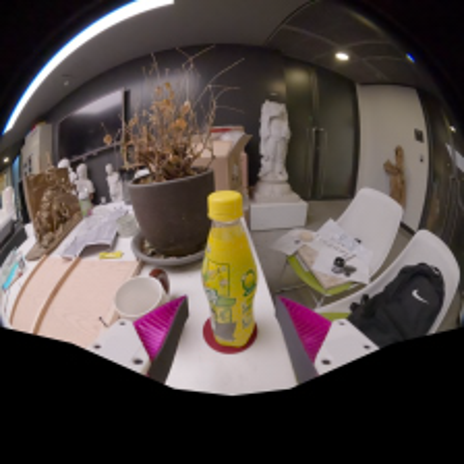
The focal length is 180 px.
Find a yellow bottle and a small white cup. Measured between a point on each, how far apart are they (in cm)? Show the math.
Yellow bottle: at (228, 274), depth ≈ 16.9 cm
Small white cup: at (141, 295), depth ≈ 26.8 cm
Offset across the image ≈ 16.6 cm
Depth offset = 26.8 - 16.9 = 9.9 cm
Distance = √(offset across the image² + depth offset²) = √(16.6² + 9.9²) = 19.3 cm
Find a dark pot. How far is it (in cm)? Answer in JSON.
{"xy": [170, 214], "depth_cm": 37.4}
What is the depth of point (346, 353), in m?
0.061
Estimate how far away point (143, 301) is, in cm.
27.4
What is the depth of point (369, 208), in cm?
82.3
